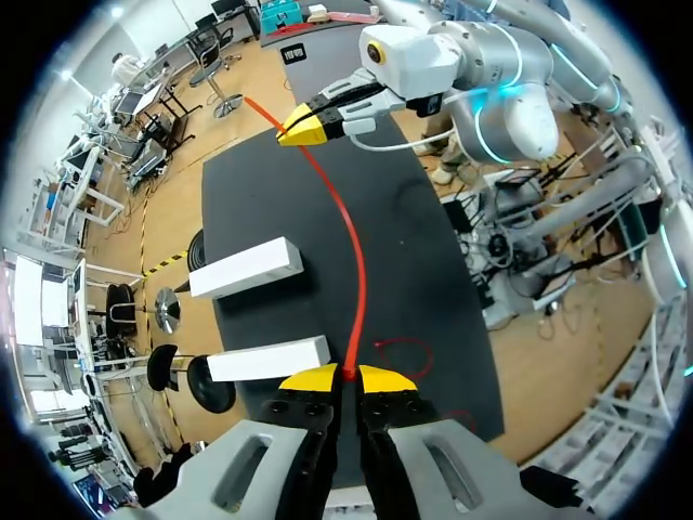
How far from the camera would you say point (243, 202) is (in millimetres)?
614

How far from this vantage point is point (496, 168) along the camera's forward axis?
54.21 inches

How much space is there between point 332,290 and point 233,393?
82.2 cm

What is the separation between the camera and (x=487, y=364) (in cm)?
48.8

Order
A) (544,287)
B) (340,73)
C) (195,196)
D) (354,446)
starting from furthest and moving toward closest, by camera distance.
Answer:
(195,196) → (340,73) → (544,287) → (354,446)

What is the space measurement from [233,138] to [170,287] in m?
1.41

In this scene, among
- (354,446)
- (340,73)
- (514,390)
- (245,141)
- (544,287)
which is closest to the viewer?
(354,446)

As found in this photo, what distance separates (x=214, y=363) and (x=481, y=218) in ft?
4.48

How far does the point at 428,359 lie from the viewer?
1.661ft

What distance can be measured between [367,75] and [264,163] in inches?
21.50

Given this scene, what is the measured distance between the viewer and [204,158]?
1.62m

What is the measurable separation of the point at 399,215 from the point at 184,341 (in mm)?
1771

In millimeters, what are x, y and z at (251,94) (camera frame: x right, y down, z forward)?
(-1064, -1842, 1745)

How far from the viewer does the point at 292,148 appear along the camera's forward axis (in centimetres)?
63.2

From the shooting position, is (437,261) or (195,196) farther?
(195,196)

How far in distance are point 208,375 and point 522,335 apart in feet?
6.24

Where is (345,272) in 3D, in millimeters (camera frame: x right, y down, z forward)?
(-14, 11, 557)

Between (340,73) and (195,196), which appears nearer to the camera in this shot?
(340,73)

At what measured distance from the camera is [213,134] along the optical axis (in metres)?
1.68

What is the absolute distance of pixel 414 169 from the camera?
1.937 feet

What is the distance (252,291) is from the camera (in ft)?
1.85

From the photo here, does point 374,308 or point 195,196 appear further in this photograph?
point 195,196

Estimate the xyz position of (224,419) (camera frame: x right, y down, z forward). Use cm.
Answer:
(-94.4, 112.7, 123.1)
